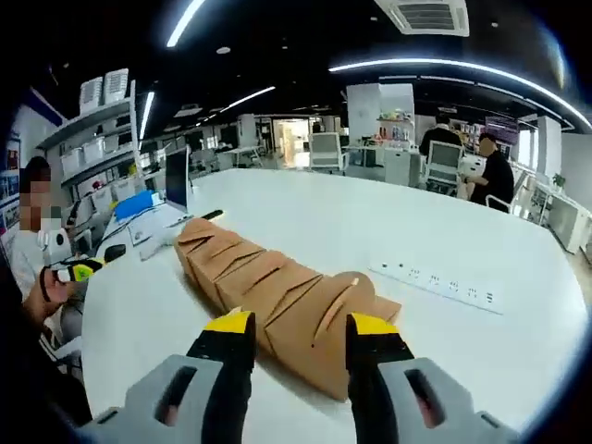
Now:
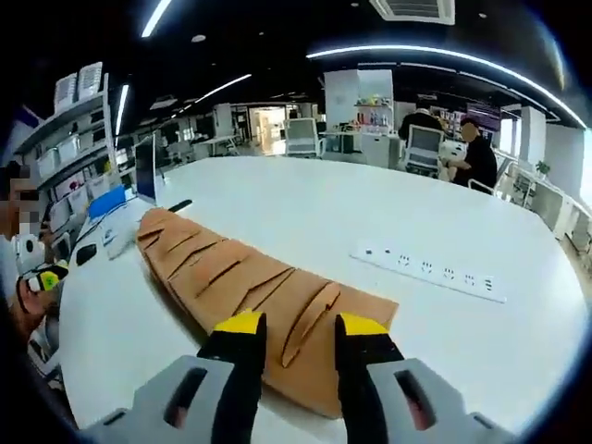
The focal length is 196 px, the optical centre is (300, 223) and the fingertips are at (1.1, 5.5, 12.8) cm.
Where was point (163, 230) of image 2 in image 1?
[207, 238]
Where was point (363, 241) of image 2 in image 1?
[380, 255]
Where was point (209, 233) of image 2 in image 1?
[248, 243]
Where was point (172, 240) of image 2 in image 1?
[216, 247]
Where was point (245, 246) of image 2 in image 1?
[282, 256]
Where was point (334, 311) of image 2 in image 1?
[346, 310]
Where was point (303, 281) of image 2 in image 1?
[329, 286]
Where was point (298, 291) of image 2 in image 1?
[326, 293]
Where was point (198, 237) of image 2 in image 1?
[239, 246]
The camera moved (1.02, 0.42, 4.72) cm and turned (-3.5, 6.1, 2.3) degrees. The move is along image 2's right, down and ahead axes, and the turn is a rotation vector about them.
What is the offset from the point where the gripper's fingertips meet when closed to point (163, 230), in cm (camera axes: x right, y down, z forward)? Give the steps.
Same point in image 1: (207, 238)
Lens distortion: too large to triangulate
Depth by eye ≈ 24.3 cm
Right of the camera ≈ -20.7 cm
Down from the camera ≈ 1.1 cm
From the fingertips = (right, down, depth) − fingertips = (-20.7, 1.1, 24.3) − (1.1, 5.5, 12.8) = (-21.8, -4.4, 11.5) cm
If I closed now, would that point be between the fingertips? no
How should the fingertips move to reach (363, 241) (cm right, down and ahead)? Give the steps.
Same point in image 1: (380, 255)
Lens distortion: small
Without the rotation = (380, 255) rotated by (3.5, -6.1, -2.3) degrees = (357, 239)
Shift in x = 357 − 363 = -6 px, too small to triangulate
Depth by eye ≈ 33.6 cm
Right of the camera ≈ 11.4 cm
Down from the camera ≈ 3.3 cm
From the fingertips = (right, down, depth) − fingertips = (11.4, 3.3, 33.6) − (1.1, 5.5, 12.8) = (10.3, -2.2, 20.8) cm
If I closed now, would that point be between the fingertips? no
